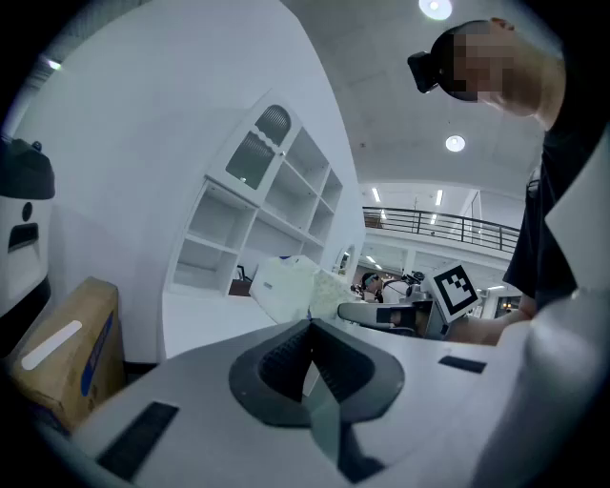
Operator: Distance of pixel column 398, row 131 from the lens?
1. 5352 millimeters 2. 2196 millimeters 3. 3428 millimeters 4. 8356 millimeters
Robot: 3. 3428 millimeters
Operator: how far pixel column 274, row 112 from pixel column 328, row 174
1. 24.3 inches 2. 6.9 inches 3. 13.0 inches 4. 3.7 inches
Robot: 1. 24.3 inches
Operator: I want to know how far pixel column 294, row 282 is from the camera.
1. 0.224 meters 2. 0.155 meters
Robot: 2. 0.155 meters
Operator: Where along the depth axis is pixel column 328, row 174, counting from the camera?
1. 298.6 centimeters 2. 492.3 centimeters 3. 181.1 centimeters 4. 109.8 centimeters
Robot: 4. 109.8 centimeters
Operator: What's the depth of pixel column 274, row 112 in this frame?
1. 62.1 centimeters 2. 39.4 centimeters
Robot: 1. 62.1 centimeters
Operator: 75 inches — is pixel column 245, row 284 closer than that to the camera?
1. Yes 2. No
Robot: 1. Yes
